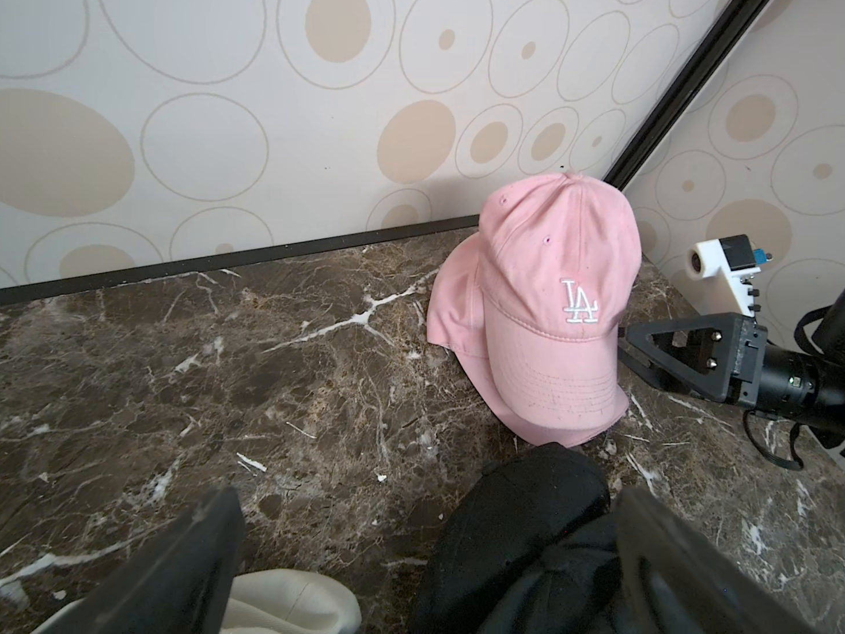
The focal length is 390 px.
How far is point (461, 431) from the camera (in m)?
0.370
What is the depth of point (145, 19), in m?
0.271
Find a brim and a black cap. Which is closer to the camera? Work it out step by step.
Brim: pixel (554, 380), depth ≈ 34.1 cm
Black cap: pixel (531, 500), depth ≈ 27.3 cm
Depths: 27.3 < 34.1
Closer: black cap
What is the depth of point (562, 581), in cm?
22.9
